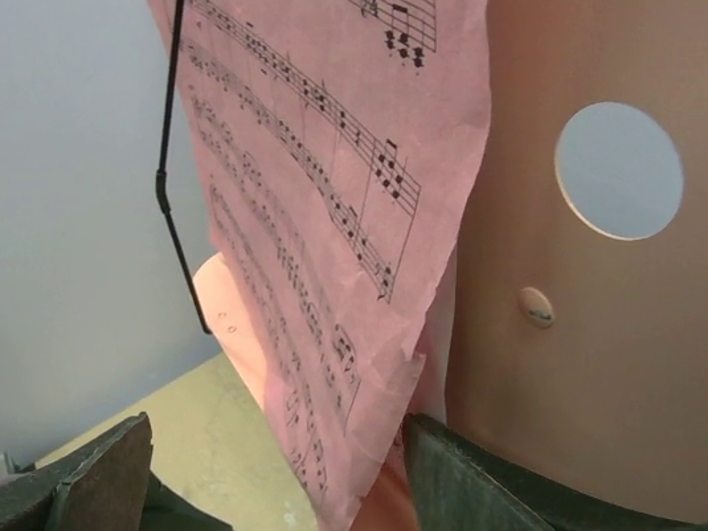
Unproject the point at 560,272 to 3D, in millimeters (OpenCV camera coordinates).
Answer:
(35, 1, 102)

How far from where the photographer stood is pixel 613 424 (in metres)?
0.10

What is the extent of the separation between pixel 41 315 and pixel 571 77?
0.75 meters

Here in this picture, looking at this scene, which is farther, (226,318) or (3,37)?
(3,37)

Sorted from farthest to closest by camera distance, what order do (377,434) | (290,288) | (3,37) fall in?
1. (3,37)
2. (290,288)
3. (377,434)

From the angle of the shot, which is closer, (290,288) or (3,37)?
(290,288)

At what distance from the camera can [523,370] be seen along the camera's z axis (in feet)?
0.40

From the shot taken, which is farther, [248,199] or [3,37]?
[3,37]

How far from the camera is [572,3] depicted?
8.0 centimetres

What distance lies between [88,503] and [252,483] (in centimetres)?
65.8

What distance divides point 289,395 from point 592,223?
0.488 feet

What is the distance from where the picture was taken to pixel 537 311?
0.362 feet

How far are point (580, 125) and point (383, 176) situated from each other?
0.04m

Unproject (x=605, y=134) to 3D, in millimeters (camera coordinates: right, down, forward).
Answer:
(34, -18, 84)

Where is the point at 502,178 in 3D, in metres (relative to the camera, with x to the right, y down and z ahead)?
(0.026, -0.015, 0.105)

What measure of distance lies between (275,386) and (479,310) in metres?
0.13

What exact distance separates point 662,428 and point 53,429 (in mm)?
870

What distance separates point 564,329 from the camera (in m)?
0.11

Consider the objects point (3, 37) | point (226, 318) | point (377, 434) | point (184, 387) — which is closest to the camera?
point (377, 434)

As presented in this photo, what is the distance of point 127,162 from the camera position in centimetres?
67.3

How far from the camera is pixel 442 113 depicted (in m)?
0.09

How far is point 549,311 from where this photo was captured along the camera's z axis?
10.8 cm

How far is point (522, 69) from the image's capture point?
91 millimetres
